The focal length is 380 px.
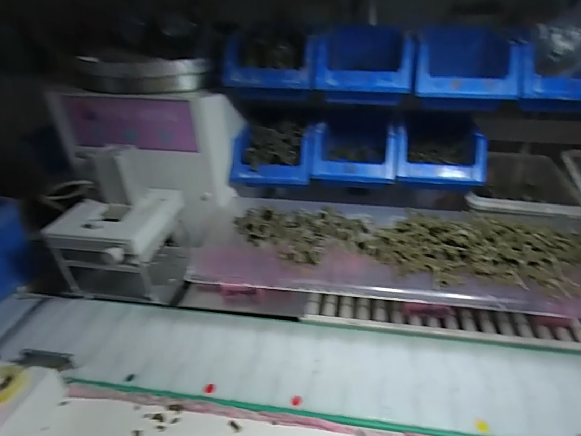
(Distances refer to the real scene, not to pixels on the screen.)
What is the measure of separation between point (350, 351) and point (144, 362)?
0.24 m

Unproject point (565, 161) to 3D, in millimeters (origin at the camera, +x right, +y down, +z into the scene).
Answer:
(442, -91, 571)

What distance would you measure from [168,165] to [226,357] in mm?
304

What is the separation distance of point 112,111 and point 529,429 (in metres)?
0.65

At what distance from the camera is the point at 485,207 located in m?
0.51

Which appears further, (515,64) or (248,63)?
(248,63)

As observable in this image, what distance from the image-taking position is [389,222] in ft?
1.62

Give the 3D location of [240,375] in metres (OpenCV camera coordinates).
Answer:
(-0.056, 0.178, 0.431)

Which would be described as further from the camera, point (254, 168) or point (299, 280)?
point (254, 168)

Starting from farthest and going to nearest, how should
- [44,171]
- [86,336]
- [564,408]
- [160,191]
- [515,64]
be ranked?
[44,171], [160,191], [86,336], [515,64], [564,408]

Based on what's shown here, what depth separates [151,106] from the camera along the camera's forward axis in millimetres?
545

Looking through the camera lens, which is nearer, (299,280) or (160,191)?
(299,280)

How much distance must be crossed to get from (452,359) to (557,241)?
0.18m

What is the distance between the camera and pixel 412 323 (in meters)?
0.49

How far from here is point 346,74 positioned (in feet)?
1.60

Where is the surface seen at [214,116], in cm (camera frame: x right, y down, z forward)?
(-10.8, -14.6, 55.1)

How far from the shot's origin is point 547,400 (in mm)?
377

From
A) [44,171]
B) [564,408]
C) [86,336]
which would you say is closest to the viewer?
[564,408]

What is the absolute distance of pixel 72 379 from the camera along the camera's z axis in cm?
43.9

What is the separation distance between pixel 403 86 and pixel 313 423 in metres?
0.41

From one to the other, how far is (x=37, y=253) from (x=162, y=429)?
37.4 centimetres

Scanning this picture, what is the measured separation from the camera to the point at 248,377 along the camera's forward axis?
428mm

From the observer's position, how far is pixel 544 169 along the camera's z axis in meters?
0.62
